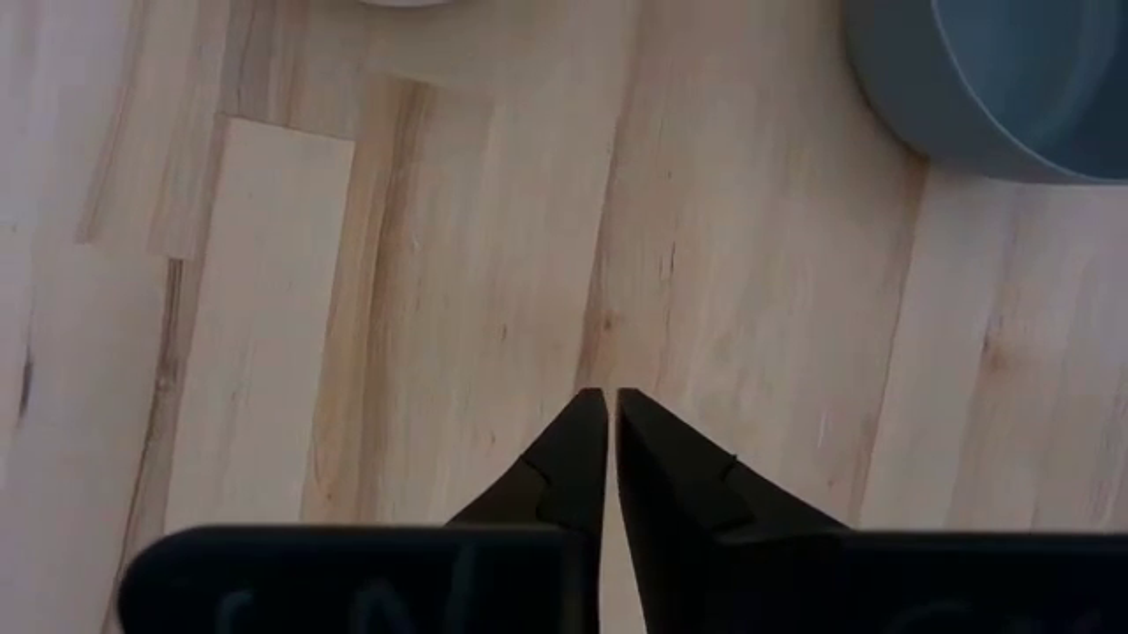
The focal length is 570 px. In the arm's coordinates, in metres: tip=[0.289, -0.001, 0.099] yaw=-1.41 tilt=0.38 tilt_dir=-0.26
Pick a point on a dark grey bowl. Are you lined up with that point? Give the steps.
Dark grey bowl: at (993, 76)
Where the gripper would land: (549, 373)
Error right in the picture ≈ 0.194 m
Error up in the picture ≈ 0.126 m
Picture right, in the arm's axes = (cos(yaw), sin(yaw)) = (cos(-1.41), sin(-1.41)) = (0.160, -0.987)
Picture up, in the arm's axes = (-sin(yaw), cos(yaw)) = (0.987, 0.160)
Move = error right × picture right + error up × picture up = 0.194 × (0.160, -0.987) + 0.126 × (0.987, 0.160) = (0.155, -0.171) m
New position = tip + move = (0.289, -0.001) + (0.155, -0.171) = (0.444, -0.172) m
Distance to move = √(0.155² + (-0.171)²) = 0.231 m
Lined up (within 0.02 m)? 0.231 ≥ 0.02, so no
